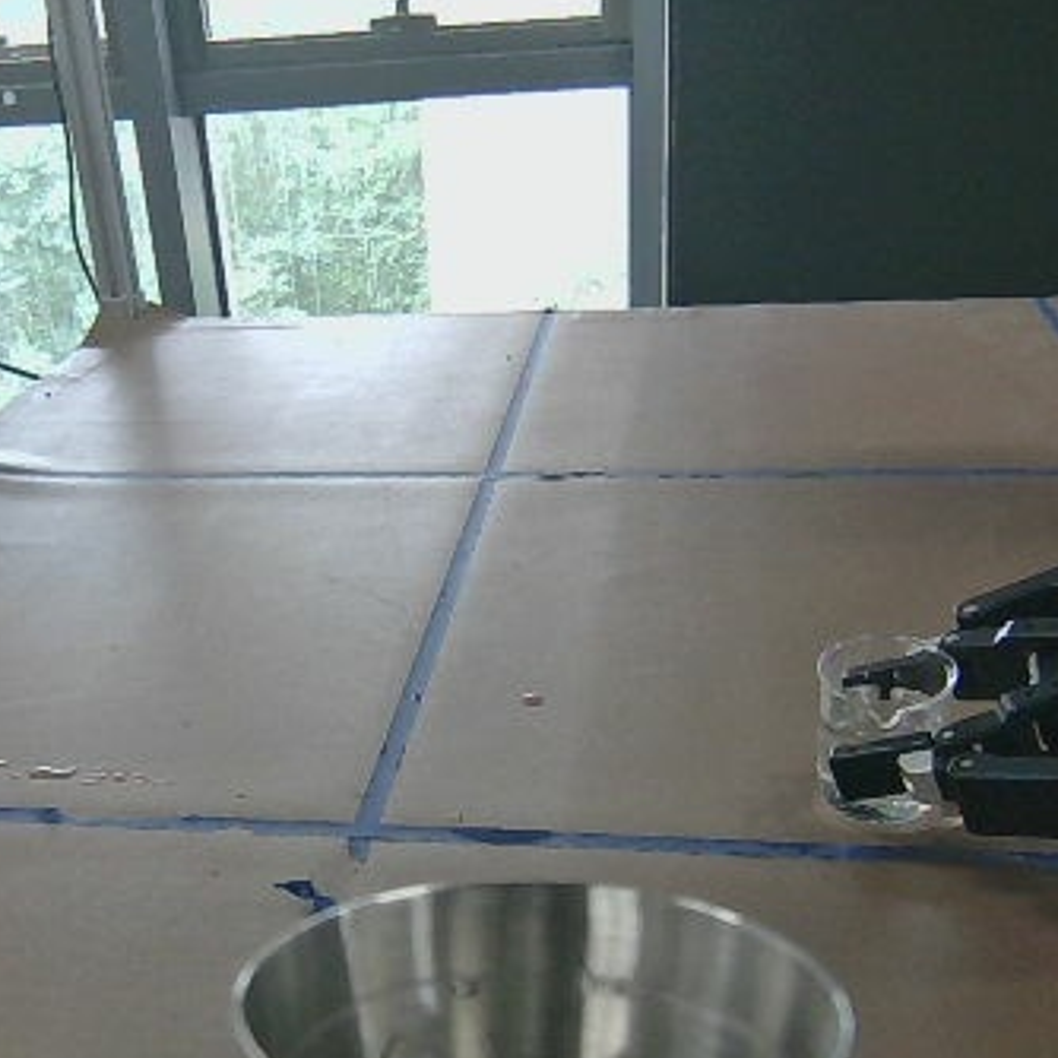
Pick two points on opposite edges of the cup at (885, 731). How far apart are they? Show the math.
Physical span ≈ 4.6 cm
Opposite edges: (818, 731), (936, 731)
Apparent span = 936 - 818 = 118 px
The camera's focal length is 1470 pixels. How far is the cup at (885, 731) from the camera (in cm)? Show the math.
Depth = focal length × physical span / apparent span = 1470 × 4.6 / 118 = 57.3 cm
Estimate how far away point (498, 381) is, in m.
1.101
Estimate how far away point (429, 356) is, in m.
1.173
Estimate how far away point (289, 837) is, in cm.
59.4
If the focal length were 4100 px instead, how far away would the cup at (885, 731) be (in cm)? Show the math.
Depth = focal length × physical span / apparent span = 4100 × 4.6 / 118 = 159.8 cm
